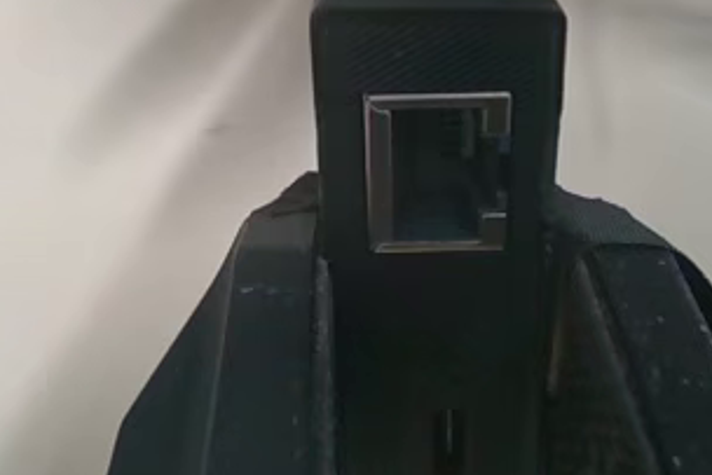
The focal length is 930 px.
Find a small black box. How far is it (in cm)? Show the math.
Position in the image: (436, 24)
Edges: (322, 223), (539, 223)
Span in the image = 539 − 322 = 217 px
True span ≈ 1.8 cm
Depth = focal length × true span / span in the image = 930 × 1.8 / 217 = 7.7 cm
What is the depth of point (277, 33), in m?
0.282
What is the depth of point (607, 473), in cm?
6.6
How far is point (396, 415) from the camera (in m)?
0.082
